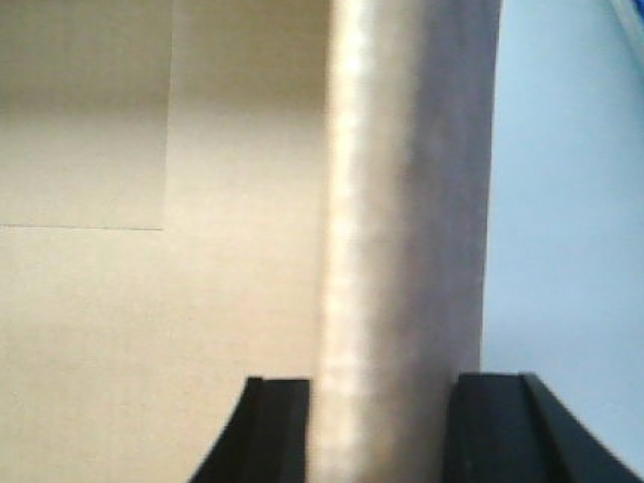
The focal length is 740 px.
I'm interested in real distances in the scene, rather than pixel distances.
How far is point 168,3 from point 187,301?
5.30 inches

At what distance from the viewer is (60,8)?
0.359 meters

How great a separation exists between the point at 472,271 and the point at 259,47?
0.208 m

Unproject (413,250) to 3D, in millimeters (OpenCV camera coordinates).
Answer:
(11, 1, 91)

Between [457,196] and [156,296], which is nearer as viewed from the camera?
[457,196]

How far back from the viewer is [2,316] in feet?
1.172

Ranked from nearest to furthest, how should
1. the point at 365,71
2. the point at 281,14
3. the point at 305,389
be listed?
the point at 365,71
the point at 305,389
the point at 281,14

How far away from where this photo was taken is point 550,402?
0.324ft

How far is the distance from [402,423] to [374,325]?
0.013 metres

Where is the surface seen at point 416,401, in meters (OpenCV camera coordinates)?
(0.012, 0.020, 0.093)

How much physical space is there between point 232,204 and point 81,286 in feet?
0.261

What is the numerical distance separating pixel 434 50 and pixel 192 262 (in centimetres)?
25.0

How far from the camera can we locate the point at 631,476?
81 millimetres

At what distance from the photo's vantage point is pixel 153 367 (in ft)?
1.085

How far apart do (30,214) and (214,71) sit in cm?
11.2

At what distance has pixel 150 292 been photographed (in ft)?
1.099

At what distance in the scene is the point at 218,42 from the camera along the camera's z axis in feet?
1.081

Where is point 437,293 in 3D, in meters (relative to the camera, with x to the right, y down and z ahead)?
(0.016, 0.007, 0.100)

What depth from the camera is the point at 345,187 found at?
8.8 centimetres

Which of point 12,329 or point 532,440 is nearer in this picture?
point 532,440

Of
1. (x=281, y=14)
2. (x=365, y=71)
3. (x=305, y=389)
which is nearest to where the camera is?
(x=365, y=71)

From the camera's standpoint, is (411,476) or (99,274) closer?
(411,476)

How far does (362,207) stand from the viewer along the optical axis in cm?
8.8
